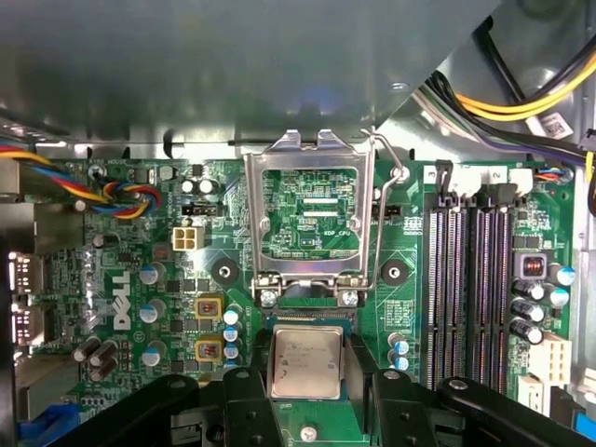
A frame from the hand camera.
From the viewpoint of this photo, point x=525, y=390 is 6.3 in away.
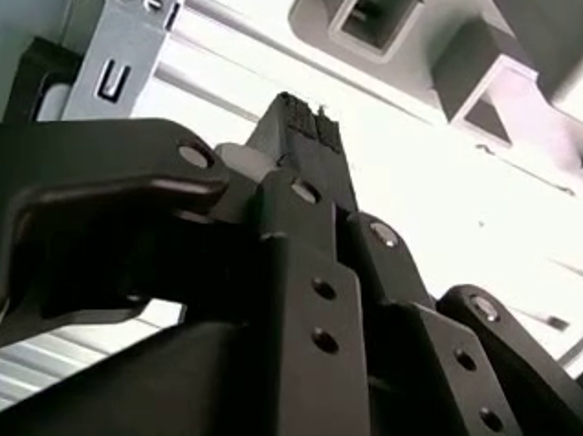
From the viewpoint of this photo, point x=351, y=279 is 4.3 in away.
